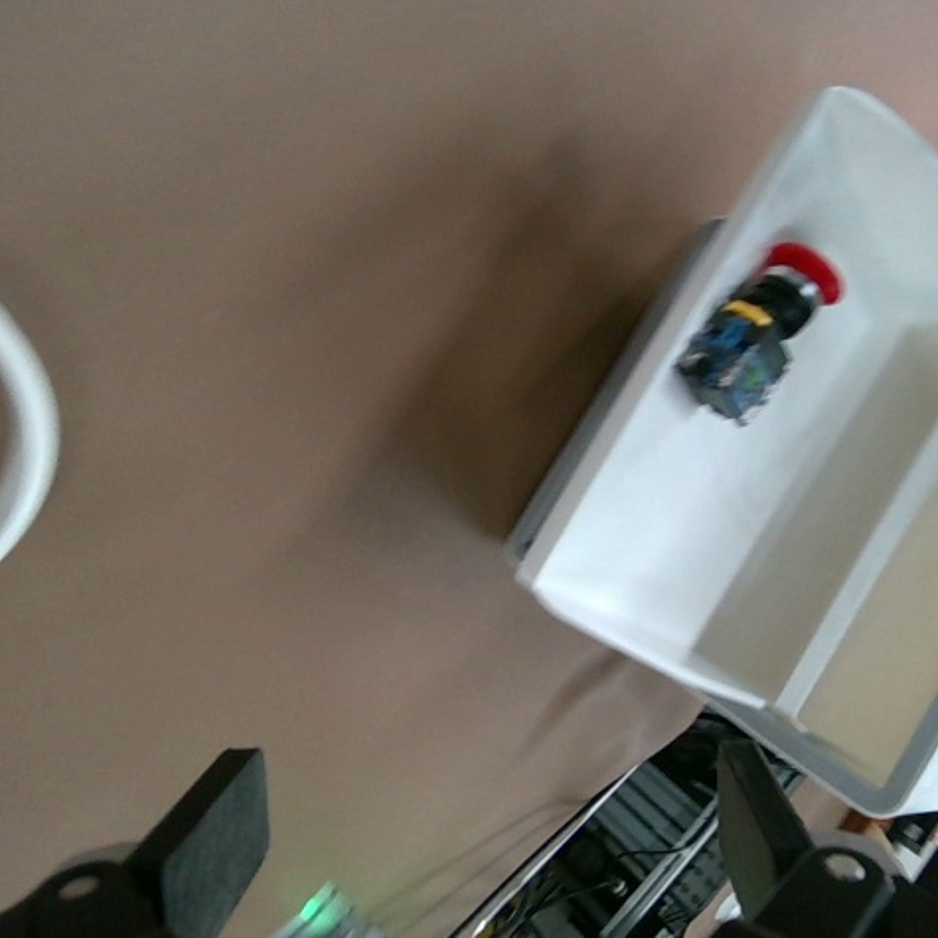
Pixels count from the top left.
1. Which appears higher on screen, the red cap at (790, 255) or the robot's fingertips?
the red cap at (790, 255)
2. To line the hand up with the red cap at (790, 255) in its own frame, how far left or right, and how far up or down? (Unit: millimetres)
right by 120 mm, up by 144 mm
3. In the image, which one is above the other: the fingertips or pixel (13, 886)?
the fingertips
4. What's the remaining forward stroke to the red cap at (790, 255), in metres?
0.19 m
